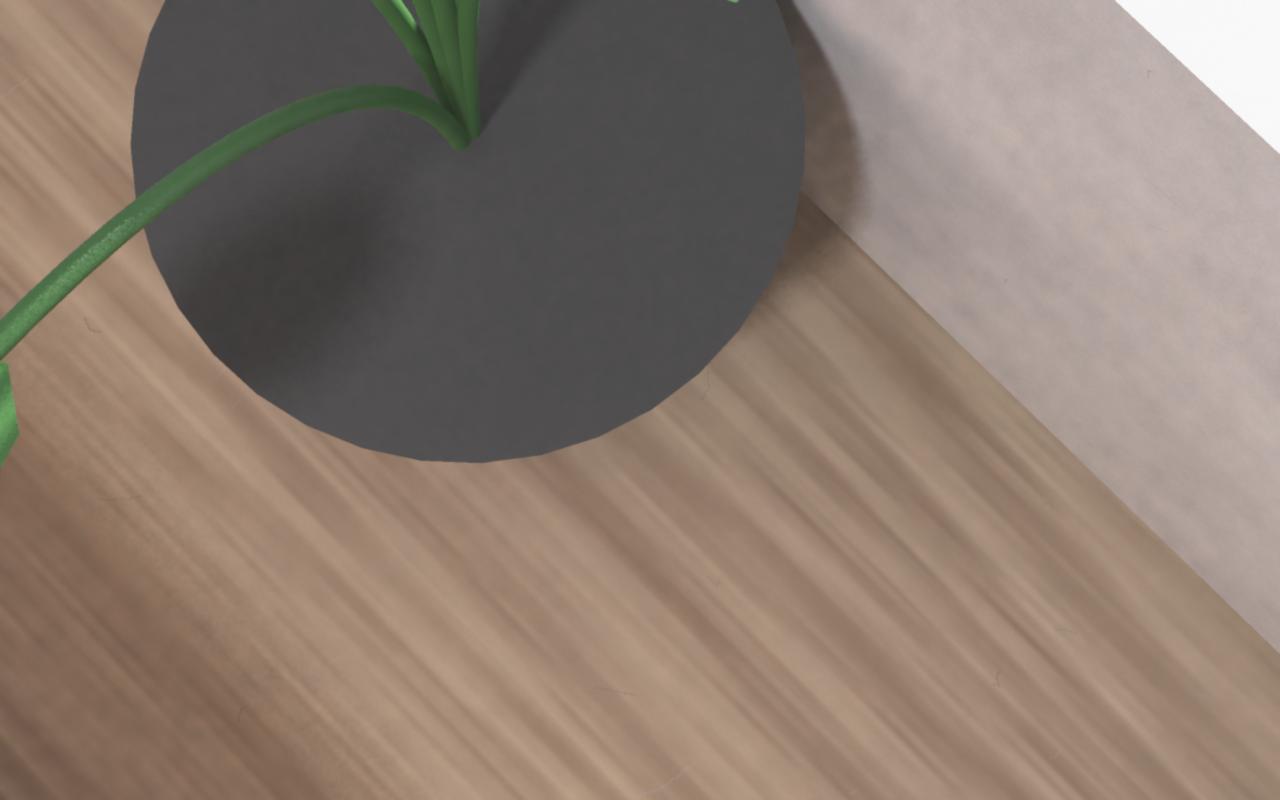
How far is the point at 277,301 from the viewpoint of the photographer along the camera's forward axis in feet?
1.538

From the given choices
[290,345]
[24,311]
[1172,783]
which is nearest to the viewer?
[24,311]

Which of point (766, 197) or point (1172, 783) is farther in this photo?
point (1172, 783)

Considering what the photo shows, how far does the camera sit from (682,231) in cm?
47.2

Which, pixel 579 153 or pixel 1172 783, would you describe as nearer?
pixel 579 153

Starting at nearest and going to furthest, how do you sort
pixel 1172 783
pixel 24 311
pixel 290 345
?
pixel 24 311, pixel 290 345, pixel 1172 783

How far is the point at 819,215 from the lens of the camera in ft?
1.965

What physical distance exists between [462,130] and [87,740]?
0.200 metres

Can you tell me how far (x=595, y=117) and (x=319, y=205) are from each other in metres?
0.058

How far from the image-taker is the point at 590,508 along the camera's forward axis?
0.585 meters

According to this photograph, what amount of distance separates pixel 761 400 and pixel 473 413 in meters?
0.140

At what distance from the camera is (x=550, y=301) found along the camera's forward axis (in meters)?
0.469

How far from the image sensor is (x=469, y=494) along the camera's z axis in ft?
1.920

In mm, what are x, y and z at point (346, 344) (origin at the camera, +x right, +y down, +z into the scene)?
(-58, -11, 467)

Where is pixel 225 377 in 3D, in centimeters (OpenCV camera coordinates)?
(-10.3, -0.6, 59.0)

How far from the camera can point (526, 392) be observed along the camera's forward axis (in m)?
0.466

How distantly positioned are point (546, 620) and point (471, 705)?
27mm

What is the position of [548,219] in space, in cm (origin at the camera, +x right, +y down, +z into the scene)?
(-1.8, -3.6, 47.2)

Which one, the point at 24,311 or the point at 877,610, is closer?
the point at 24,311

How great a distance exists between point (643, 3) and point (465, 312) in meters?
0.073

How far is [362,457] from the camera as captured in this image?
587mm

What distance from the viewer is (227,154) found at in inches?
13.94
